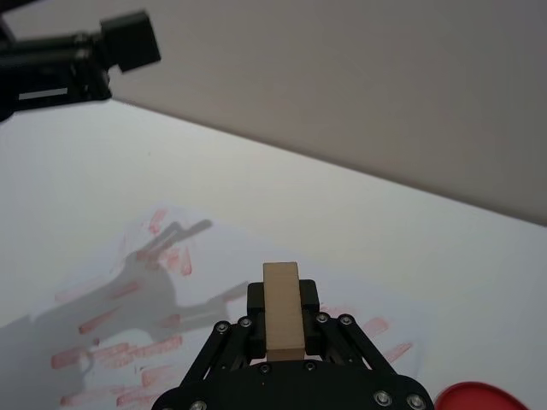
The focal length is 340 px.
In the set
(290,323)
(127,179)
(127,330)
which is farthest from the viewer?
(127,179)

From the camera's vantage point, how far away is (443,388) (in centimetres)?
23.4

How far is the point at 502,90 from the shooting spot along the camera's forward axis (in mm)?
270

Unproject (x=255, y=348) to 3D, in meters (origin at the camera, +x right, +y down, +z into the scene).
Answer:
(-0.007, 0.060, 0.140)

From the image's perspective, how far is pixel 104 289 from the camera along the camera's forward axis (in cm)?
31.3

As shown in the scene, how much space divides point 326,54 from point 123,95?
401 mm

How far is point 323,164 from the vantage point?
0.41 meters

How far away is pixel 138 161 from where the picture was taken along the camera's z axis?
44.2 cm

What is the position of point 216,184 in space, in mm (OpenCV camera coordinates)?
(-66, -24, 397)

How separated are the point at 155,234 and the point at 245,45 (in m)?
0.24

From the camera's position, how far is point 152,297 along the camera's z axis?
30.1 centimetres

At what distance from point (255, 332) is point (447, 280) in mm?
214

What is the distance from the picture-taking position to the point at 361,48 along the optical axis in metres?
0.31

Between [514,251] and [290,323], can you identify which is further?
[514,251]

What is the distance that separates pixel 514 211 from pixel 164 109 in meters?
0.50

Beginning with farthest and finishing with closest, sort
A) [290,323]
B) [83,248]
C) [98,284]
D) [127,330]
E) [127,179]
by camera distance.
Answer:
[127,179]
[83,248]
[98,284]
[127,330]
[290,323]

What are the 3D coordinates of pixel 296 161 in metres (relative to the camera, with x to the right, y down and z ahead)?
(0.029, -0.055, 0.415)

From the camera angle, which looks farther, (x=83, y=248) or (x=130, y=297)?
(x=83, y=248)

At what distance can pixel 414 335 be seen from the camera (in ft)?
0.85

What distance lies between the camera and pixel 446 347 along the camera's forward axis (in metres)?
0.25

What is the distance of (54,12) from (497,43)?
22.97 inches

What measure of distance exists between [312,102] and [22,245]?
0.36 metres

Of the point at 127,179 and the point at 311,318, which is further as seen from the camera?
the point at 127,179
